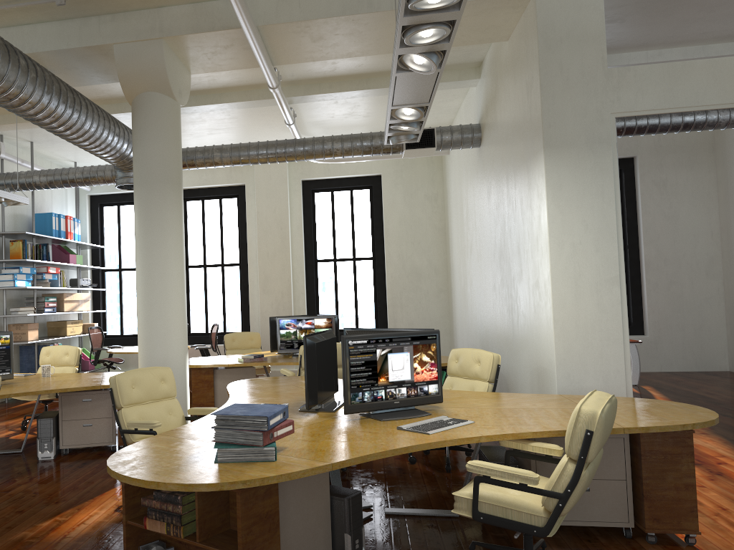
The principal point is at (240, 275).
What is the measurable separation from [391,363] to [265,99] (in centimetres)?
545

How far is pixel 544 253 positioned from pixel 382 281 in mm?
7072

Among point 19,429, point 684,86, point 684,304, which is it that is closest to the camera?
point 684,86

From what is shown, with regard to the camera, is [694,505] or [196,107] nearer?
[694,505]

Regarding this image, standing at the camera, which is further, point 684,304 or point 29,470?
point 684,304

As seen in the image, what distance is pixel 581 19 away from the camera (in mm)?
5468

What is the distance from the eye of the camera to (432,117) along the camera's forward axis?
10.4 metres

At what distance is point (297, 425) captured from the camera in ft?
13.2

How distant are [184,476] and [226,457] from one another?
30 cm

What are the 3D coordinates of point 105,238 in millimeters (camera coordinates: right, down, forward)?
(-4060, -1094, 19217)

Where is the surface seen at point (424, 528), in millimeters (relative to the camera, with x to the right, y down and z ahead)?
(1215, 1671, 4181)

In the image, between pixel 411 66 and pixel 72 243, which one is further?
pixel 72 243

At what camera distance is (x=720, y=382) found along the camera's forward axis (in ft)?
32.9

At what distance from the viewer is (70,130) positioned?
6.56 metres

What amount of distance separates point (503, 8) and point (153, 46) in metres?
3.30

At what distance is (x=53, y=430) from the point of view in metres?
6.46

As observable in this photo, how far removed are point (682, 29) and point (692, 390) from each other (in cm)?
520

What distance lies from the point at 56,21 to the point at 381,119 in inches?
227

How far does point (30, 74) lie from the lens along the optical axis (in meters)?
5.49

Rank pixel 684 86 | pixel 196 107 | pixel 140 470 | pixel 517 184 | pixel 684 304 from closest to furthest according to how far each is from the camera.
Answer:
pixel 140 470 → pixel 684 86 → pixel 517 184 → pixel 196 107 → pixel 684 304

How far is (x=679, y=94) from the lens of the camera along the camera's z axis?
5.30 m

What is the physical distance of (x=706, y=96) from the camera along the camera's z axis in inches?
207

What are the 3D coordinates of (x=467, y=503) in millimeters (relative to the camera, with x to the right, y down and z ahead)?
(1164, 1171, 3250)
